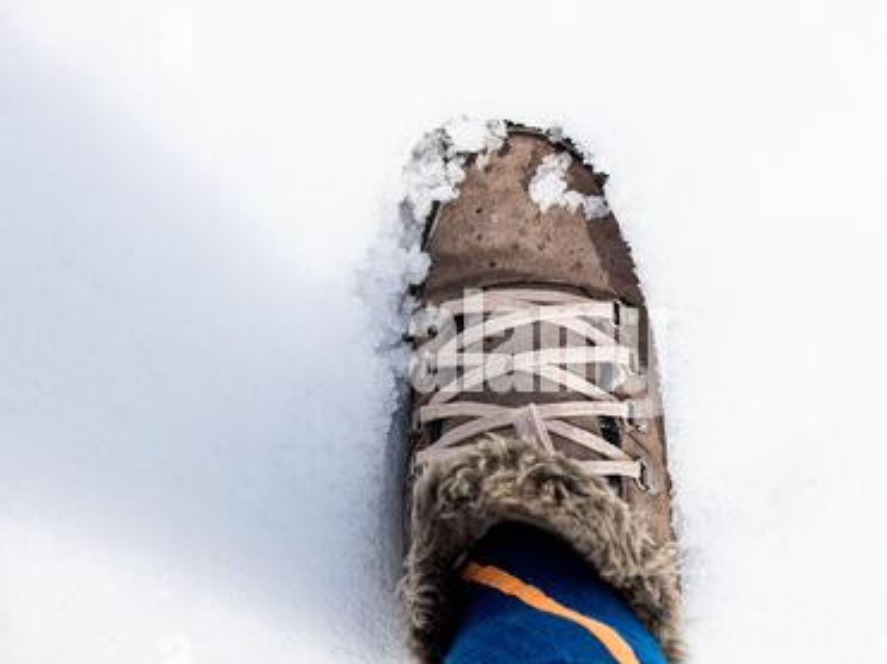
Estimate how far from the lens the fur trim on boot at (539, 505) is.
Around 65.4 centimetres
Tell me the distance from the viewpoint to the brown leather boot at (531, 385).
Around 75.6 centimetres
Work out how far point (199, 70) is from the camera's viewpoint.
Around 73.3 centimetres
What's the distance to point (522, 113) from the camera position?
Around 76.4 centimetres
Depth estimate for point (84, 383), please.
Around 72.6 centimetres
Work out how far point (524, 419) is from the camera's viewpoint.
Around 74.2 centimetres
